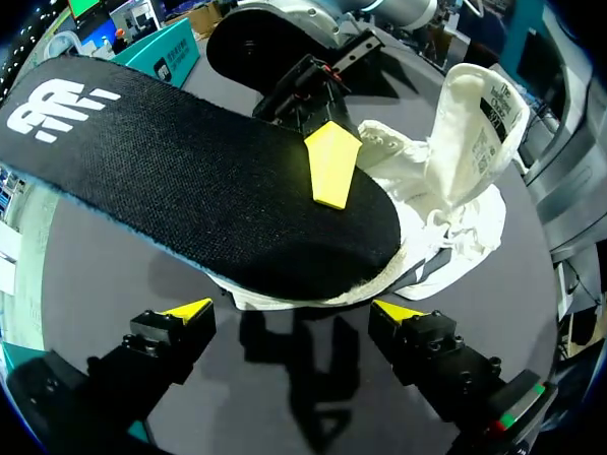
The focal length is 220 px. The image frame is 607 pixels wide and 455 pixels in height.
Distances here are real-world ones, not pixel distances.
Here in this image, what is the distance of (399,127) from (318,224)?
247mm

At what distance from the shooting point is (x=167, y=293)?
17.9 cm

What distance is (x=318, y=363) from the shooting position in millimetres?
154

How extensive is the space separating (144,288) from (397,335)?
9.29 inches

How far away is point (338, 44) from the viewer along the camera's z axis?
0.105 metres

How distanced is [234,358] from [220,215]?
0.152 m

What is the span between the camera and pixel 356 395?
140mm

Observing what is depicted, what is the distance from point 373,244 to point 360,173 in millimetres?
47

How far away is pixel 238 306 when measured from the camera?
172 mm

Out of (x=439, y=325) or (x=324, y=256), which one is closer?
(x=439, y=325)

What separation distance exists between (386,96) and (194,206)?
0.351 meters

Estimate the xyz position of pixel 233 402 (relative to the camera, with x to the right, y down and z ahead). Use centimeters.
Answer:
(-6.3, 15.8, 13.8)

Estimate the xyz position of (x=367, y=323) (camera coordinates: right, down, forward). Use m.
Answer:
(0.055, 0.082, 0.166)

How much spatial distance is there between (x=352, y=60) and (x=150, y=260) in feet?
0.863

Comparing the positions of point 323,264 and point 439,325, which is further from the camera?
point 323,264

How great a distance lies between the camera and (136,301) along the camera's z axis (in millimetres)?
174

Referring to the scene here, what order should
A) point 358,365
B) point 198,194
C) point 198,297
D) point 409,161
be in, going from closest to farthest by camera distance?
point 198,194
point 409,161
point 358,365
point 198,297

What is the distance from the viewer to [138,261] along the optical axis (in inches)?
7.56

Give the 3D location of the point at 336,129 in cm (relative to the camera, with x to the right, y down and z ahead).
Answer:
(1.6, -4.8, 9.6)

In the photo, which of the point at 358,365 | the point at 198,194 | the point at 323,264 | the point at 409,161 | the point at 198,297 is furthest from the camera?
the point at 198,297

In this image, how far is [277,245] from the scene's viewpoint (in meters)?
0.078

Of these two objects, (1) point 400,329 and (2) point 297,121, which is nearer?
(1) point 400,329

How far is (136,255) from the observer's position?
19.5 cm
